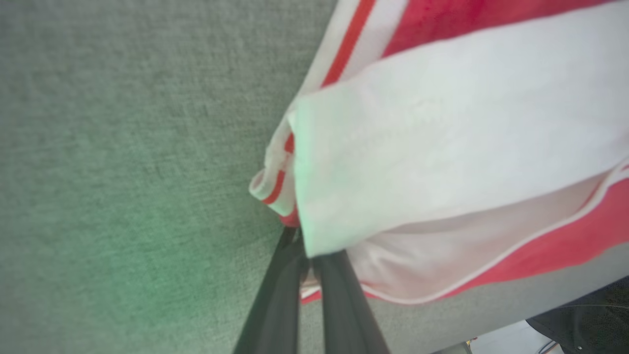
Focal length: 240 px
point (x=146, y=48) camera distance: 6 centimeters
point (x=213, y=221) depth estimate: 9 centimeters
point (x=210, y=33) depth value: 6 centimeters
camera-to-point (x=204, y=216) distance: 9 centimeters
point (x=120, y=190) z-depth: 7 centimeters
